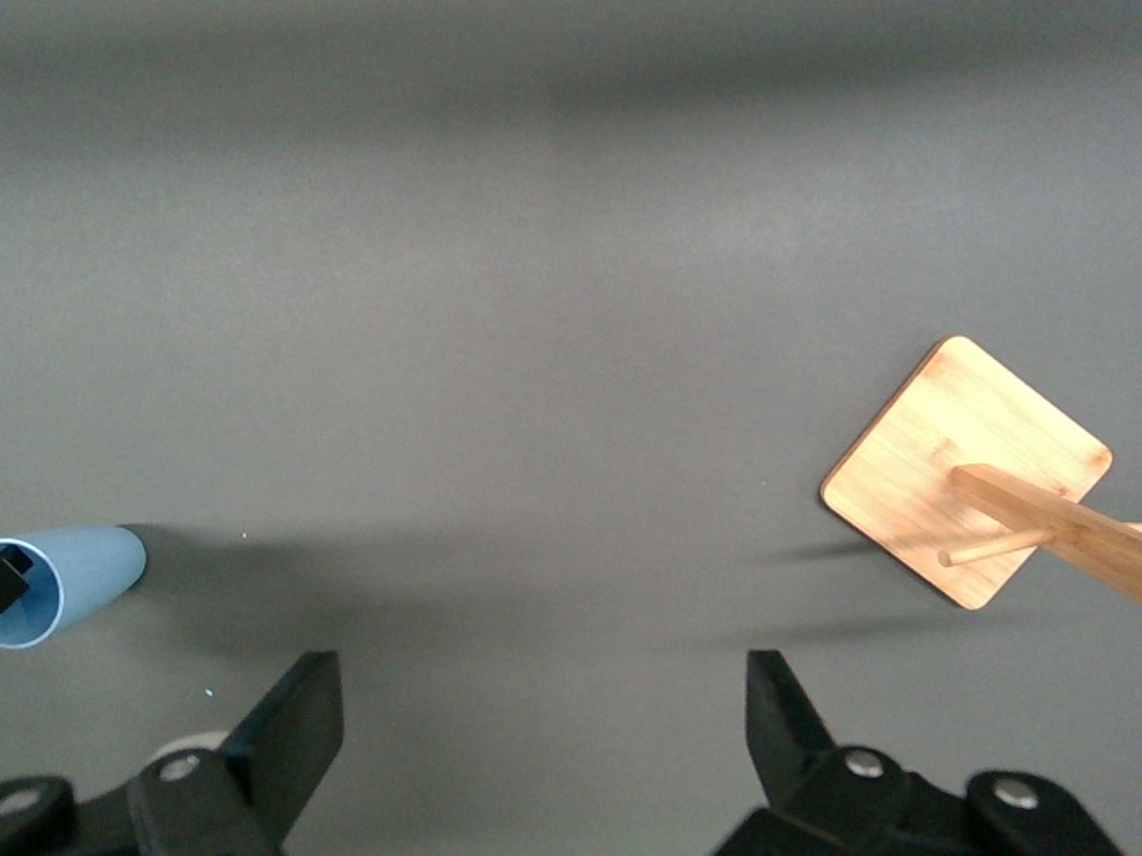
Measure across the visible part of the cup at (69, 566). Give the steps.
Real size ≈ 7.0 cm
Edges: (66, 530), (76, 622)
Size in pixels = √((76 − 66)² + (622 − 530)²) = 93 px
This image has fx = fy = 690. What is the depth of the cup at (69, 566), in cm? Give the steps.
Distance from the camera = focal length × real size ÷ size in pixels = 690 × 7.0 ÷ 93 = 51.9 cm
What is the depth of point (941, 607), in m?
0.55
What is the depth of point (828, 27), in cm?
49.3
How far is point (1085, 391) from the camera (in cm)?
51.8
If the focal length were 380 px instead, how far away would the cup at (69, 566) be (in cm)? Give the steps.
Distance from the camera = focal length × real size ÷ size in pixels = 380 × 7.0 ÷ 93 = 28.6 cm
